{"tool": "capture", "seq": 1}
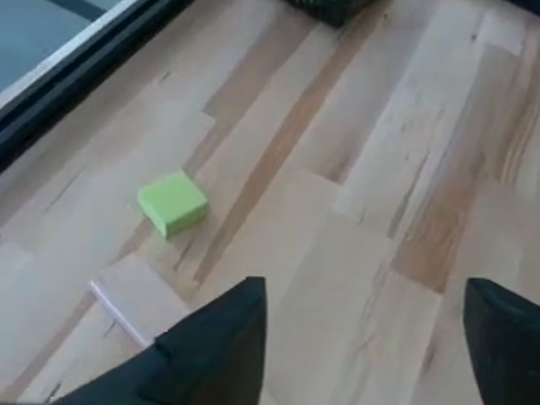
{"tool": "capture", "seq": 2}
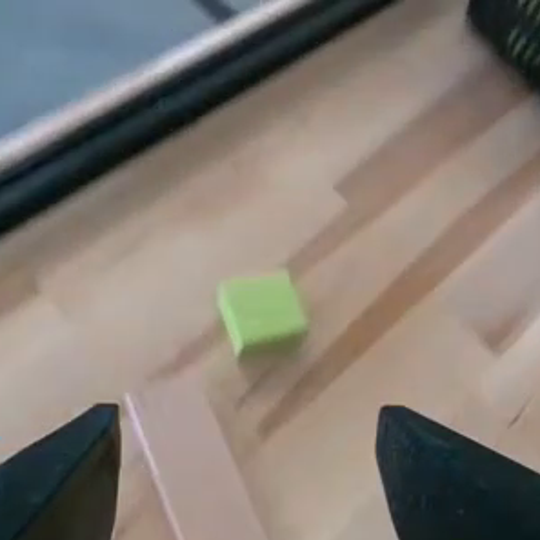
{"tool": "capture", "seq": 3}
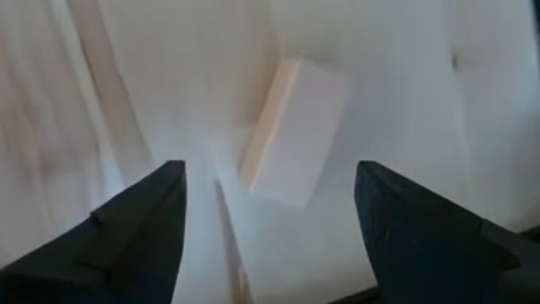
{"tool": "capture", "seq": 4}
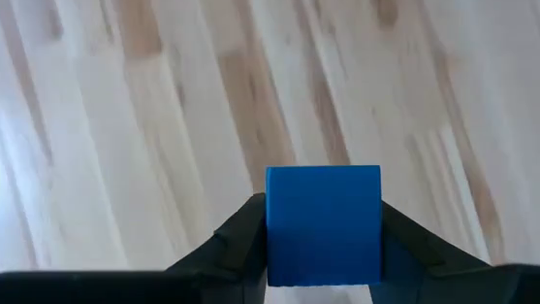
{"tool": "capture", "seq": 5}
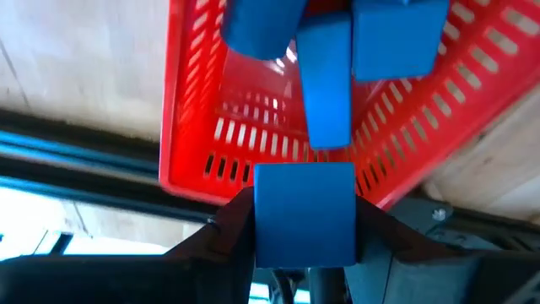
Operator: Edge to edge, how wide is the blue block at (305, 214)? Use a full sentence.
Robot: To grasp the blue block at (305, 214), the gripper must open about 3.0 cm.
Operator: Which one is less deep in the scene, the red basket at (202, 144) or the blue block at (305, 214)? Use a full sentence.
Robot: The red basket at (202, 144) and the blue block at (305, 214) differ in depth, and the closer of them is the blue block.
